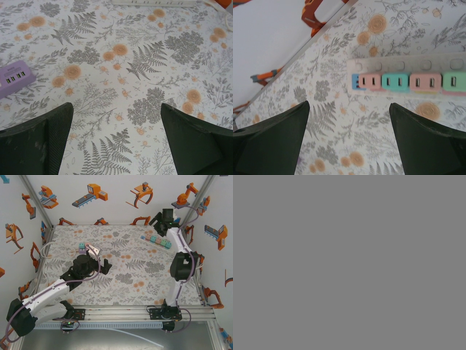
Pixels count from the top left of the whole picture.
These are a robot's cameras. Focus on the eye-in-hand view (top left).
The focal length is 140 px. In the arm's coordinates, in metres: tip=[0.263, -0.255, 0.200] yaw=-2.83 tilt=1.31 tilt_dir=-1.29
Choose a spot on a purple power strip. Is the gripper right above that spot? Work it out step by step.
Purple power strip: pixel (14, 77)
Where the gripper would land: (105, 131)
Gap right in the picture ≈ -0.204 m
Gap up in the picture ≈ 0.103 m
Picture right, in the arm's axes = (cos(yaw), sin(yaw)) = (cos(-2.83), sin(-2.83)) = (-0.952, -0.307)
Picture up, in the arm's axes = (-sin(yaw), cos(yaw)) = (0.307, -0.952)
Move = gap right · picture right + gap up · picture up = -0.204 · (-0.952, -0.307) + 0.103 · (0.307, -0.952) = (0.226, -0.035) m
New position = tip + move = (0.263, -0.255) + (0.226, -0.035) = (0.489, -0.290) m
Length of the move = √(0.226² + (-0.035)²) = 0.229 m
Lined up (within 0.02 m)? 0.229 ≥ 0.02, so no
